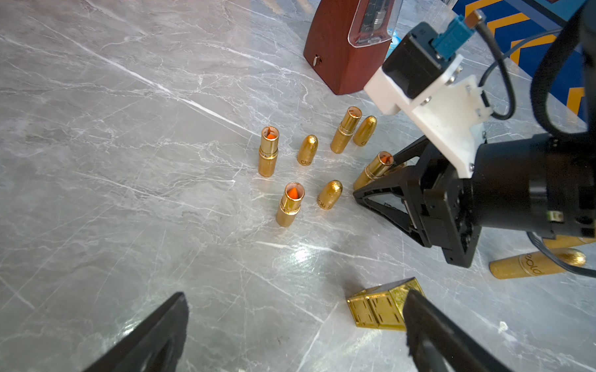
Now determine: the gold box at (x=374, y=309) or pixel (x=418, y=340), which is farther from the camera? gold box at (x=374, y=309)
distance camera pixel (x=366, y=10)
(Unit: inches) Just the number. 10.3
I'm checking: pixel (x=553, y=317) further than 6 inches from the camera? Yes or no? Yes.
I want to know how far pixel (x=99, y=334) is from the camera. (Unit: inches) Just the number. 6.5
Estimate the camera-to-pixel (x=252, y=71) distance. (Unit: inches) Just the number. 12.6
